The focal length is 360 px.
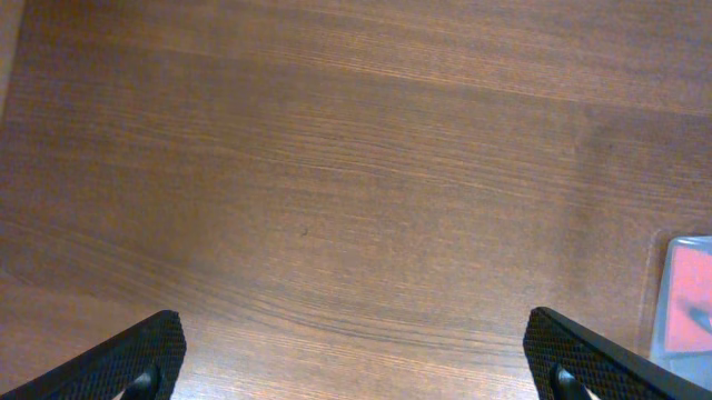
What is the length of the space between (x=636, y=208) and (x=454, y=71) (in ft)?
0.740

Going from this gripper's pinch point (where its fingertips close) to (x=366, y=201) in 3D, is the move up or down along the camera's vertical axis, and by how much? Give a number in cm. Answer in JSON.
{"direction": "up", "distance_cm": 3.3}

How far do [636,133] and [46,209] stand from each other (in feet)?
2.064

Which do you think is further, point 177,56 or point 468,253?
point 177,56

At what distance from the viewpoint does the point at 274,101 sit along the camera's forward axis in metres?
0.385

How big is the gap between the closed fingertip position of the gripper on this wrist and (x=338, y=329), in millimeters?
286

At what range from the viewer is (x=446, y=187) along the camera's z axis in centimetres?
36.6

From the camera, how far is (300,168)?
37.8cm

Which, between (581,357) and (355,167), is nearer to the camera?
(581,357)

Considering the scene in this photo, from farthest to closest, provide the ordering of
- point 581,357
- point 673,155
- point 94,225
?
point 94,225
point 673,155
point 581,357

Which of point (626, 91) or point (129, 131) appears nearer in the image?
point (626, 91)

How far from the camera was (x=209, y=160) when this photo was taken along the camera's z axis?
386 mm

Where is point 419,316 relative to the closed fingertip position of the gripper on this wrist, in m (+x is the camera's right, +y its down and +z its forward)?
(0.064, 0.081, 0.264)

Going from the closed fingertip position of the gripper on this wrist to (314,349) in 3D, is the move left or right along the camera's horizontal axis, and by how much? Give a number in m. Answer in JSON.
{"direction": "left", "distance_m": 0.042}

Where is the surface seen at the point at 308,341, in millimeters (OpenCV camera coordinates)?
(-49, 143, 365)

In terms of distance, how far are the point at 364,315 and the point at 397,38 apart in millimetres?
290

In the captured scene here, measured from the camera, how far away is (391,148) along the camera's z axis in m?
0.373

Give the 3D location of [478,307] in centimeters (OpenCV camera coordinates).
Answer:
(12.0, 10.5, 35.6)

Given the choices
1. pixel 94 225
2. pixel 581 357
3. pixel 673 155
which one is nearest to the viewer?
pixel 581 357

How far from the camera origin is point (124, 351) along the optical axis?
0.237 ft

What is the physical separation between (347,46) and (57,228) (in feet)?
1.230

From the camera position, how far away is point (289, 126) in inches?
15.05

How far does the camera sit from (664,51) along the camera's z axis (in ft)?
1.181

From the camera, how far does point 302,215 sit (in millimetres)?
375

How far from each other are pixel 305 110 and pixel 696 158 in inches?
15.47

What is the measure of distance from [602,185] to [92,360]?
1.357 ft

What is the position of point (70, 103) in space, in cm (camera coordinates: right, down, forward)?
(-32.3, -10.9, 40.3)
